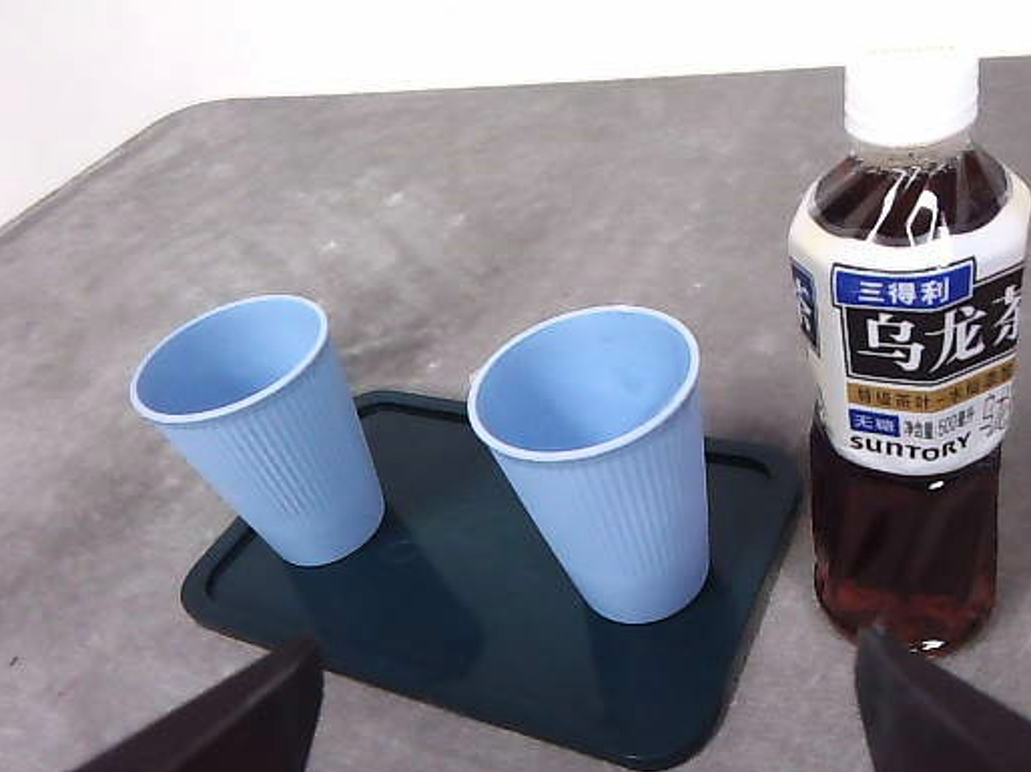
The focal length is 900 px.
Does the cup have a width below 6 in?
Yes.

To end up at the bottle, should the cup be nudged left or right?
Right.

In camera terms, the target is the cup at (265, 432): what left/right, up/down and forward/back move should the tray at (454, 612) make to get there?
2.8 in left / 3.0 in up / 1.1 in back.

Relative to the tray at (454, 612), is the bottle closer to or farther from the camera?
Closer.

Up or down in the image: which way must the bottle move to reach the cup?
Down.

